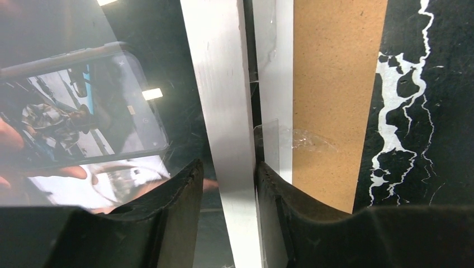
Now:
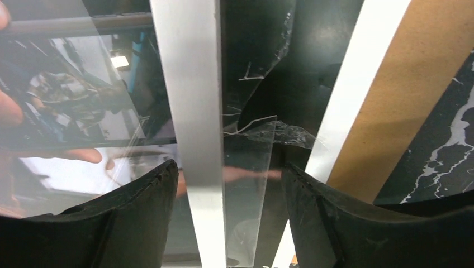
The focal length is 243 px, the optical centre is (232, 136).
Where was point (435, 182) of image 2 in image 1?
[391, 193]
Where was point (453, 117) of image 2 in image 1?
[377, 121]
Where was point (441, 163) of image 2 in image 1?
[388, 172]
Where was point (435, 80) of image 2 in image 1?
[340, 85]
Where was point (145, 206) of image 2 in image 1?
on the gripper
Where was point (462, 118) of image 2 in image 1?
[387, 122]
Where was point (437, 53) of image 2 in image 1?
[330, 59]
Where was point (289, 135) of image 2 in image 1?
moved
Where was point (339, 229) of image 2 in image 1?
on the gripper
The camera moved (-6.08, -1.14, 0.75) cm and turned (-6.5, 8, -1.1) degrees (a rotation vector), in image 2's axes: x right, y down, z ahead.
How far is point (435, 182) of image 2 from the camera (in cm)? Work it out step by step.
In image 1: (391, 193)
Lens distortion: small
Corrected for the turn = (391, 193) rotated by (6.5, -8, 1.1) degrees = (343, 164)
Disparity in x = 343 - 435 = -92 px
Pixels from centre = 343 - 232 = 111 px
Depth = (focal length × move right - pixels from centre × move ahead) / disparity = (243 × (-6.08) - 111 × 0.75) / (-92) = (-1477.44 - 83.25) / (-92) = -1560.69 / (-92) = 17.0 cm
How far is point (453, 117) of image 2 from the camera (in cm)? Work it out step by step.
In image 1: (377, 121)
Lens distortion: small
Corrected for the turn = (377, 121) rotated by (6.5, -8, 1.1) degrees = (336, 97)
Disparity in x = 336 - 453 = -117 px
Pixels from centre = 336 - 232 = 104 px
Depth = (focal length × move right - pixels from centre × move ahead) / disparity = (243 × (-6.08) - 104 × 0.75) / (-117) = (-1477.44 - 78) / (-117) = -1555.44 / (-117) = 13.3 cm
